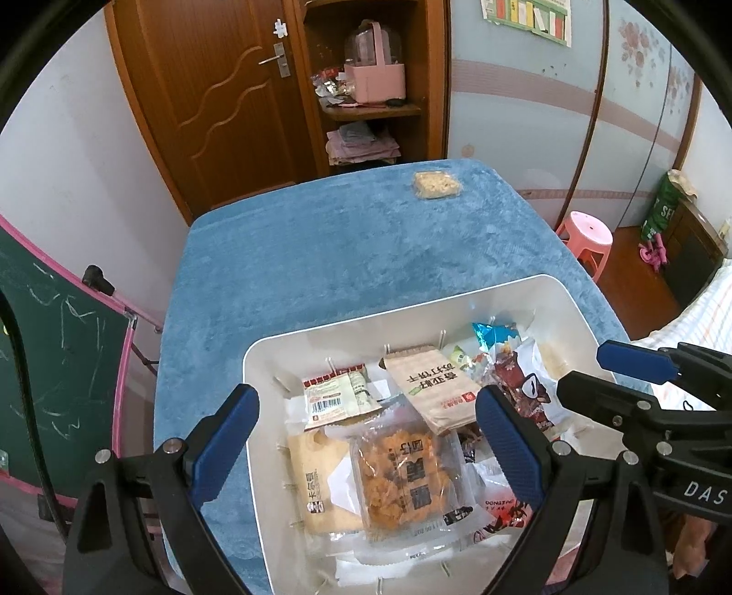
Need depth of the surface at x=553, y=447 from the camera. I need it in meters. Format: JSON
Answer: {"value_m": 0.064}
what is distance of the surface at x=260, y=149 to the camera
I need it in meters. Format: JSON
Answer: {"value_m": 1.218}
So is the surface at x=457, y=154 further from the camera than 0.4 m, would you say? Format: JSON
Answer: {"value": true}
The surface at x=218, y=320 vs the surface at x=233, y=386: how much deeper into the scene is the first, in meters? Format: JSON
Answer: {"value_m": 0.056}
Tell me the distance from the camera to the surface at x=451, y=327. I need it in meters. Format: JSON
Answer: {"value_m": 0.267}
The surface at x=233, y=513 is how far from the camera, in meters? Format: JSON
Answer: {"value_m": 0.211}
